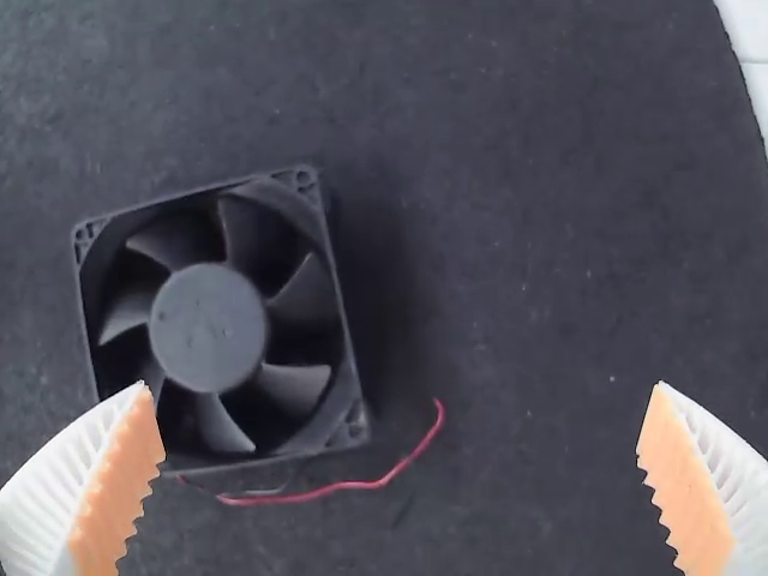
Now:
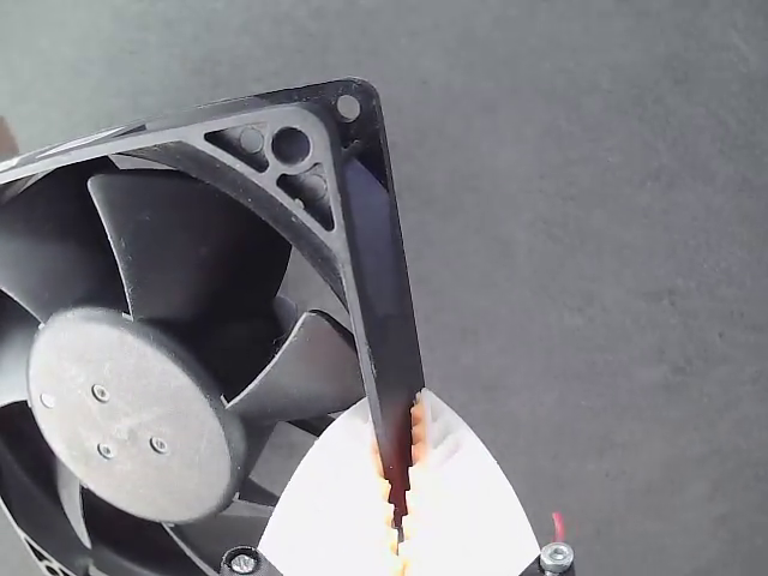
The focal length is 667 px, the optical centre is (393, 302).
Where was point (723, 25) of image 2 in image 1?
out of view
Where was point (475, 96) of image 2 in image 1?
[110, 58]
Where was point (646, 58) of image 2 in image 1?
out of view
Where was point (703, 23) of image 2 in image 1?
out of view
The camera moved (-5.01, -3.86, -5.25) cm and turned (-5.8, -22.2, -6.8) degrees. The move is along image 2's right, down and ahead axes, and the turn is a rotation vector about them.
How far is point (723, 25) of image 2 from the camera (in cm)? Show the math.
In image 1: out of view, so can't triangulate
Depth by eye ≈ 26.0 cm
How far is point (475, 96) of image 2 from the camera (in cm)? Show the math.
In image 1: (110, 58)
Lens distortion: too large to triangulate
Depth by eye ≈ 31.1 cm
